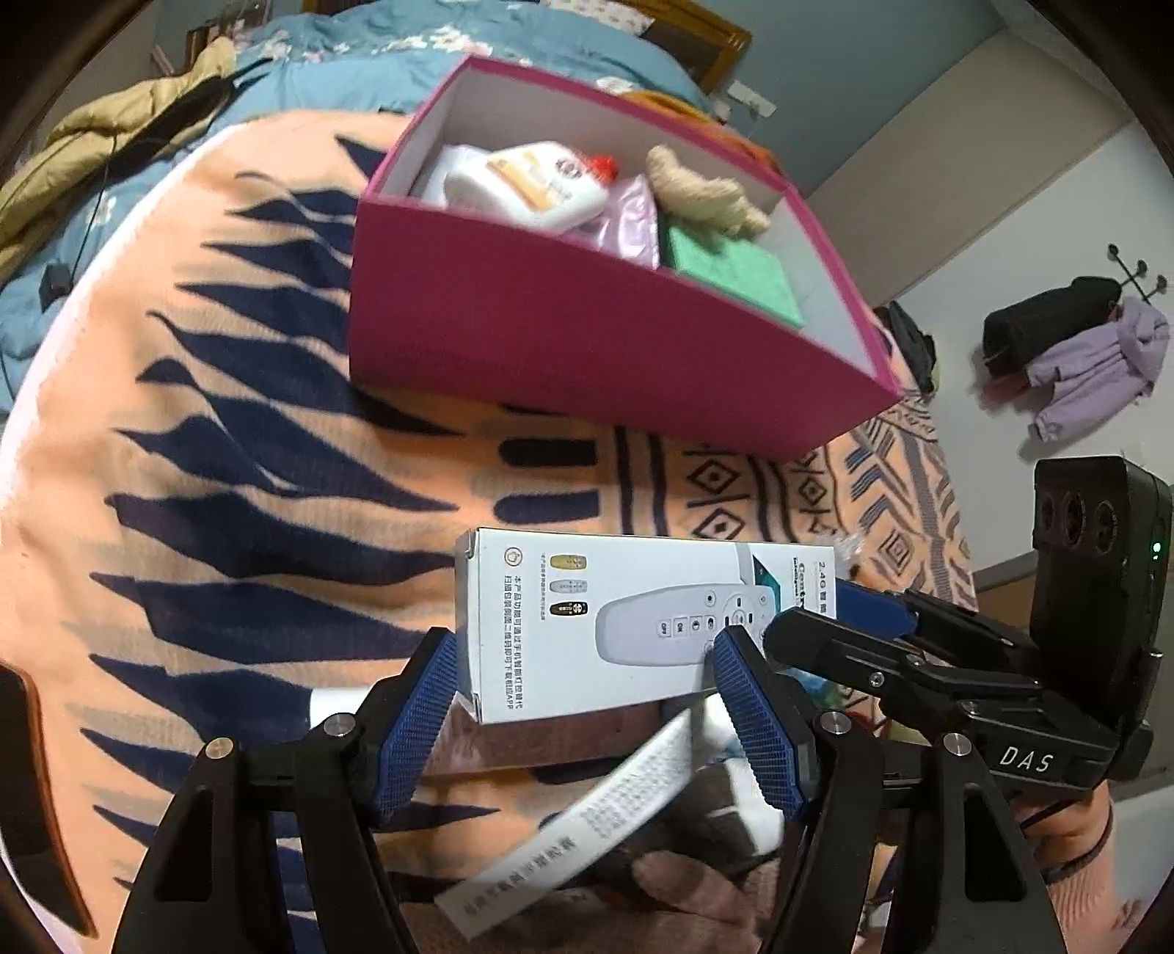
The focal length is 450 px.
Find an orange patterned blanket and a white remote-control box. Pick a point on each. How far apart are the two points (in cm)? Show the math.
Orange patterned blanket: pixel (257, 441), depth ≈ 15.9 cm
White remote-control box: pixel (624, 624), depth ≈ 11.0 cm
Gap across the image ≈ 16.7 cm
Depth gap = 15.9 - 11.0 = 4.9 cm
Total distance = sqrt(gap across the image^2 + depth gap^2) = sqrt(16.7^2 + 4.9^2) = 17.4 cm
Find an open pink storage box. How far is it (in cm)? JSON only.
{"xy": [588, 353], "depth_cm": 18.9}
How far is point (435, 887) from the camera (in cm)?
13.5
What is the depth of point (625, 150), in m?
0.269
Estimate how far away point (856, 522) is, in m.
0.327
